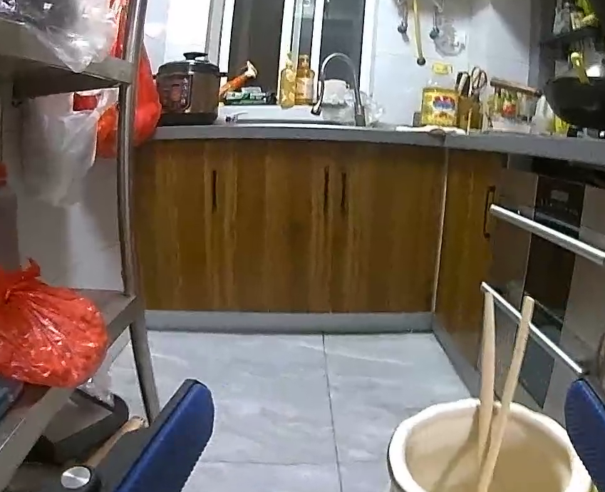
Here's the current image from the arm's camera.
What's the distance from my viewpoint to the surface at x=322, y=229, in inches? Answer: ~62.9 inches.
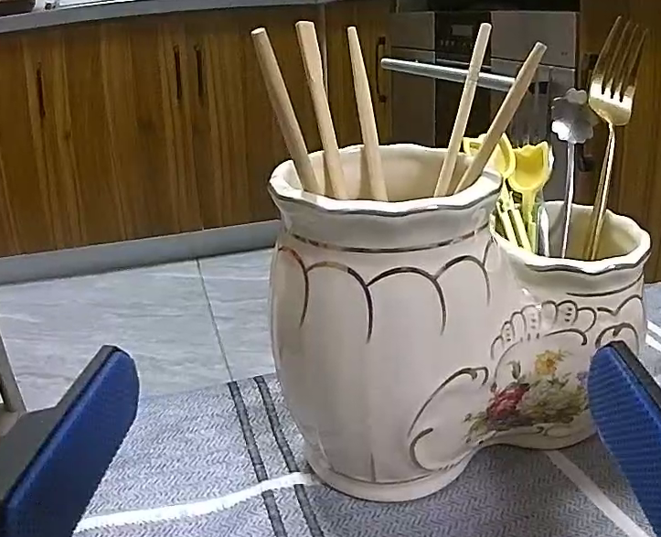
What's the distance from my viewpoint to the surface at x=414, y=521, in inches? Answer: ~8.4 inches.
